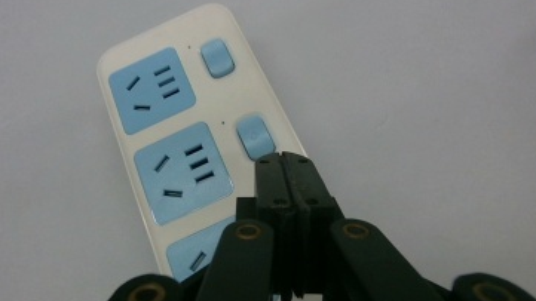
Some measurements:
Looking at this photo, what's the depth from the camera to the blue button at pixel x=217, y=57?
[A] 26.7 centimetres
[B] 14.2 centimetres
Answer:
B
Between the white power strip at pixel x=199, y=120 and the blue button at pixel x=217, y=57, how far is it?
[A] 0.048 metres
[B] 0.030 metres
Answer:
B
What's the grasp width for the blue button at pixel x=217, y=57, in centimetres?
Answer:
1.1 centimetres
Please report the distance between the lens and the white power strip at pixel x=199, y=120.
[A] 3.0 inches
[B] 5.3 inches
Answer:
B
